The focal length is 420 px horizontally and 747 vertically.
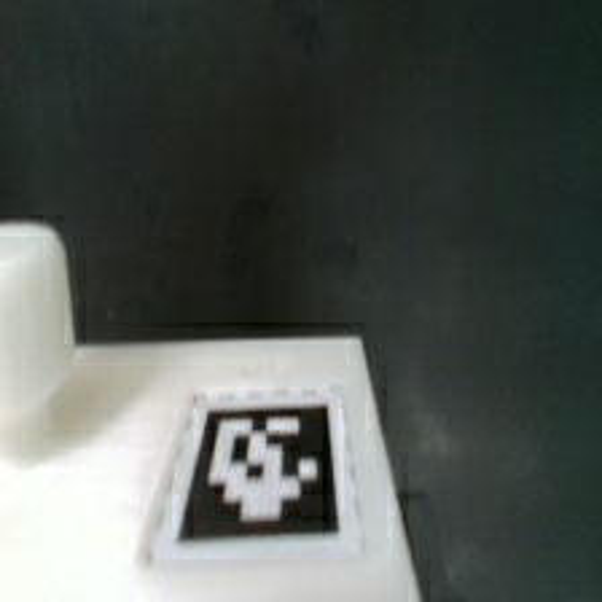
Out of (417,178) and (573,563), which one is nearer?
(417,178)

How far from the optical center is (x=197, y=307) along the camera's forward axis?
132 millimetres

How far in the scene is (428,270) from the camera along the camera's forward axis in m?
0.131

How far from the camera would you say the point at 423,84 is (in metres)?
0.121

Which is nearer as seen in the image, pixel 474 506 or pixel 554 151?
pixel 554 151

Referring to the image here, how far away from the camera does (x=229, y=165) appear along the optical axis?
0.409ft

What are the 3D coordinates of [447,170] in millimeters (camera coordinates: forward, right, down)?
(126, 42, -21)

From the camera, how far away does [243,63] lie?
0.120 m

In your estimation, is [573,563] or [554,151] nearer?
[554,151]

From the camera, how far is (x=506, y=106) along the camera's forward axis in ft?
0.402

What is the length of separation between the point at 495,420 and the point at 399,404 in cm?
3.2

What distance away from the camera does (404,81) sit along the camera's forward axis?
0.397ft

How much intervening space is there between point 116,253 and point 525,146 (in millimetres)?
123

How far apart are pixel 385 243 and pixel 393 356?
2.1cm

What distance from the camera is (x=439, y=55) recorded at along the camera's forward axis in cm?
12.0

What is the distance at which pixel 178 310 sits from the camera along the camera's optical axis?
13.2 cm

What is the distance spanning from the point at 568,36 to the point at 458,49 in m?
0.031

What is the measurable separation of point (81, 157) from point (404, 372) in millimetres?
104

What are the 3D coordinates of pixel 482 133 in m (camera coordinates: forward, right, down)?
(0.124, 0.051, -0.027)

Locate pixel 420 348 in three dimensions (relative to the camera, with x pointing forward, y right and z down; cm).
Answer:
(13.6, 3.7, 0.9)

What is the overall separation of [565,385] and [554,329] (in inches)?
0.49
